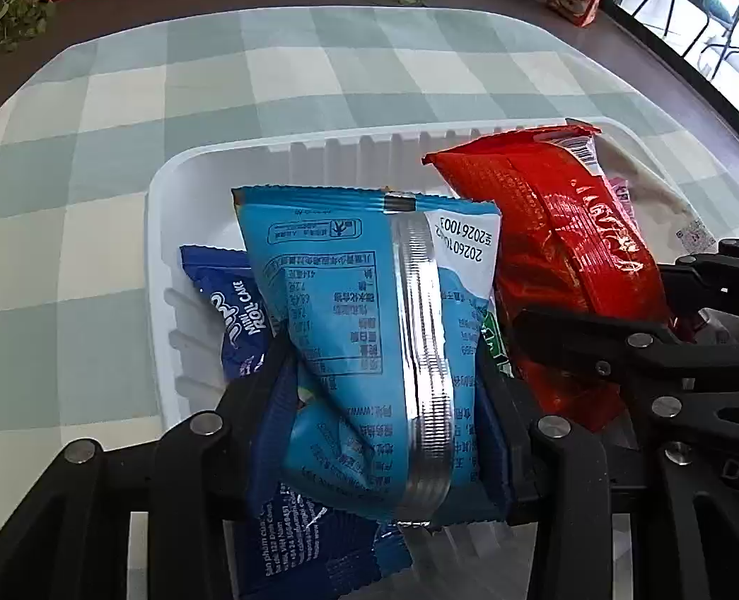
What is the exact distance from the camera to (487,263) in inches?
4.45

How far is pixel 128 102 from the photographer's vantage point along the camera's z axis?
229mm

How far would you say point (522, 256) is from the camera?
0.469 feet

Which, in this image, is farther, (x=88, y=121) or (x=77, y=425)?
(x=88, y=121)

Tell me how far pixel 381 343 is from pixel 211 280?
8.8 centimetres

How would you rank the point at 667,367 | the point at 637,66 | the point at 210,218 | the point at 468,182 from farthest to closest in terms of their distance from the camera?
the point at 637,66, the point at 210,218, the point at 468,182, the point at 667,367

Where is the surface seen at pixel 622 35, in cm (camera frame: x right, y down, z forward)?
(150.4, -149.3, 189.5)

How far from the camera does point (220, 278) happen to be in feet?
0.52

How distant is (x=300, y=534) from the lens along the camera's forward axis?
0.12 metres

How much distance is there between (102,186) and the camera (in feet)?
0.65

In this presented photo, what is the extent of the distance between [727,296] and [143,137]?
11.93 inches

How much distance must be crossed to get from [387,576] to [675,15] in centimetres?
314.0

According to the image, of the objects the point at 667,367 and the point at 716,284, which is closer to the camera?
the point at 667,367

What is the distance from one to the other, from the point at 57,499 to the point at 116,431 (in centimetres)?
9.9

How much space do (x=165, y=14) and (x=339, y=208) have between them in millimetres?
1648

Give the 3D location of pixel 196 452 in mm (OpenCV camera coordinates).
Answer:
(-31, 28, 71)

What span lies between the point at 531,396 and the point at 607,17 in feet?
9.94

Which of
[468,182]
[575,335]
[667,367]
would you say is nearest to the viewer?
[667,367]

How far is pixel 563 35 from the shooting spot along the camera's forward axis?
1650 millimetres

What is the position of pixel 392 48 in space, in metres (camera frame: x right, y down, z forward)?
(0.017, -0.194, 0.298)

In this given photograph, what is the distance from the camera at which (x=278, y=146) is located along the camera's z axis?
0.19 metres

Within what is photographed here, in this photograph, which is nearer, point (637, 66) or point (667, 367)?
point (667, 367)

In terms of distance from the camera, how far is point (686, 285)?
0.14 meters
